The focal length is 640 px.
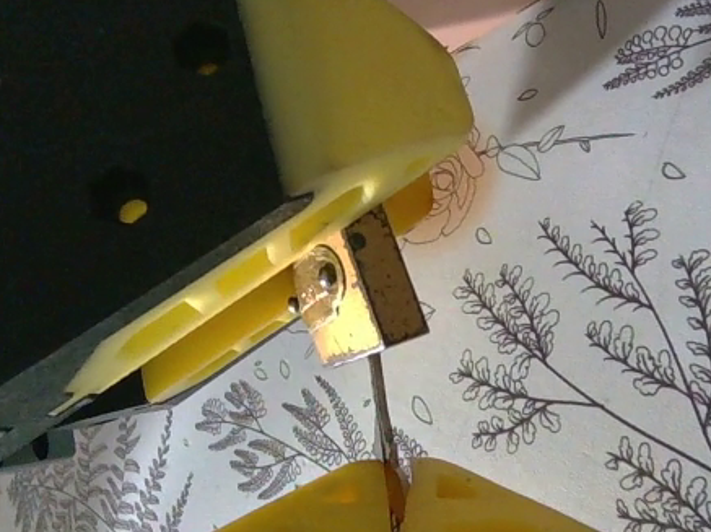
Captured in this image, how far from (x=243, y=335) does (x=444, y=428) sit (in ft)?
0.145

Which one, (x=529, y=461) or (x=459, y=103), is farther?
(x=529, y=461)

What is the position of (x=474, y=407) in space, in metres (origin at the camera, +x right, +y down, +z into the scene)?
(0.022, 0.027, 0.119)

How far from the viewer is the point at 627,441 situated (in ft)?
0.316

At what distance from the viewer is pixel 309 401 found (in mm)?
154

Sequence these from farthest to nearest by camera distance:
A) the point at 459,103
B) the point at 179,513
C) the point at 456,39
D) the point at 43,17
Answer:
the point at 179,513, the point at 456,39, the point at 459,103, the point at 43,17

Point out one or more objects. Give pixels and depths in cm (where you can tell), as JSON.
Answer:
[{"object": "small shiny brass padlock", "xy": [352, 295], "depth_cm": 8.7}, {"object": "thin key", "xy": [383, 417]}]

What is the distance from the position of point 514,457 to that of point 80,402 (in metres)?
0.071

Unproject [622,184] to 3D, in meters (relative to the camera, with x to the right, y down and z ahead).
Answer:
(0.046, -0.014, 0.107)

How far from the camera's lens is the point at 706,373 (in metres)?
0.090

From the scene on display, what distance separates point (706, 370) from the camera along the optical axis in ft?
0.295

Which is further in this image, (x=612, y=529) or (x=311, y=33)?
(x=612, y=529)

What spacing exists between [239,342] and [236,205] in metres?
0.050

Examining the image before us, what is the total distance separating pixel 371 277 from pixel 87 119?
0.130 feet

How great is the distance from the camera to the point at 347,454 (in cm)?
14.0

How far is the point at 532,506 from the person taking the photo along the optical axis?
75 millimetres

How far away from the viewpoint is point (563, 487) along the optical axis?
0.335ft

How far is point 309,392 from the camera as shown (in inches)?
6.08
